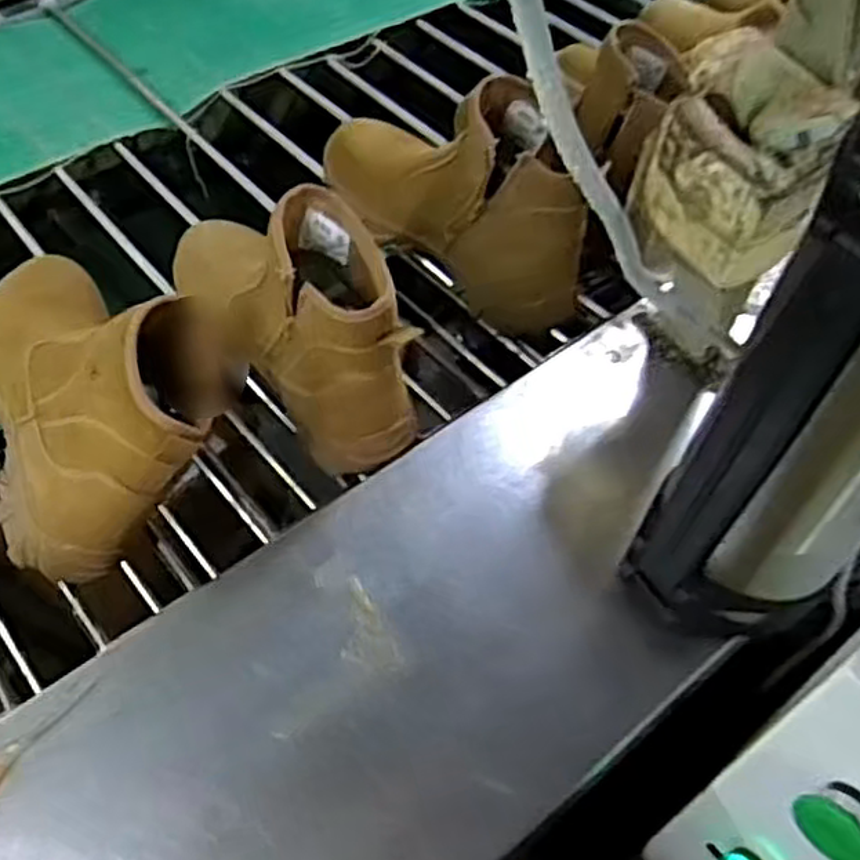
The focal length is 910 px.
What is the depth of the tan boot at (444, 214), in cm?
79.0
